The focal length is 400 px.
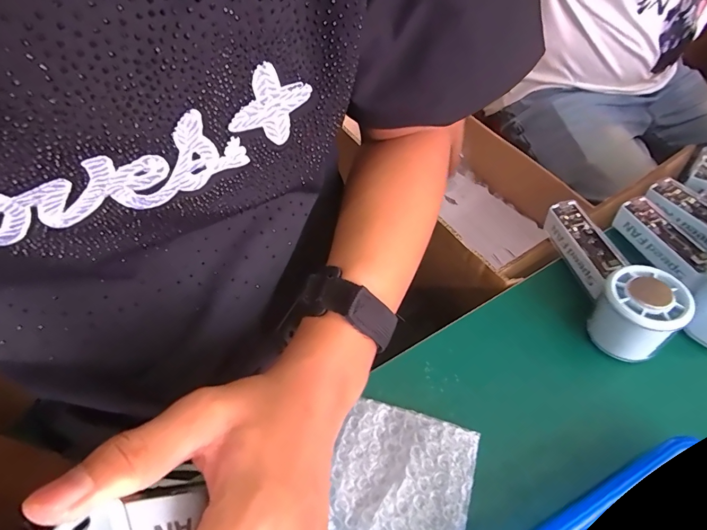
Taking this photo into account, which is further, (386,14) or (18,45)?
(386,14)

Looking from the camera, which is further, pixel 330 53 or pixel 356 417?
pixel 356 417

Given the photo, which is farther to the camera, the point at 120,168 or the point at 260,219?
the point at 260,219

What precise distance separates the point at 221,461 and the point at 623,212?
40.1 centimetres

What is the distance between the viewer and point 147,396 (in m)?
0.29

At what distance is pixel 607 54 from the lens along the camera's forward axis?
68.8cm

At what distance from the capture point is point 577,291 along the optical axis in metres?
0.35

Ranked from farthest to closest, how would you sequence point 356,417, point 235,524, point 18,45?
point 356,417
point 235,524
point 18,45

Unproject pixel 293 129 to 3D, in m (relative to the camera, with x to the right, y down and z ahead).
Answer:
(-0.029, -0.068, 0.203)

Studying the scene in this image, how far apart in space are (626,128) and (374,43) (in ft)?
2.40

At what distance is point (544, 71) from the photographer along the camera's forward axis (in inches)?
29.50

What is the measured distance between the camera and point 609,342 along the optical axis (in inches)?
11.81

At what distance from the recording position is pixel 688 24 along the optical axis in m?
0.67

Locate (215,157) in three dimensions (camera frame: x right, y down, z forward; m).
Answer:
(-0.063, -0.050, 0.189)

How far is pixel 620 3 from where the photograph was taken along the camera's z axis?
2.075ft

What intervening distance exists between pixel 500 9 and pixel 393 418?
0.894 feet

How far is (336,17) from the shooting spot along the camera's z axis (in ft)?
0.54

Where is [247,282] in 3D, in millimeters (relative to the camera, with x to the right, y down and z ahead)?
(-69, 11, 268)

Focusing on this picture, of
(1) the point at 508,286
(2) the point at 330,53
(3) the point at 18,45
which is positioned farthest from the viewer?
(1) the point at 508,286

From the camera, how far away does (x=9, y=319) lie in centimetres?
22.9

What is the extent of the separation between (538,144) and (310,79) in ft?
2.30

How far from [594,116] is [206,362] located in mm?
787
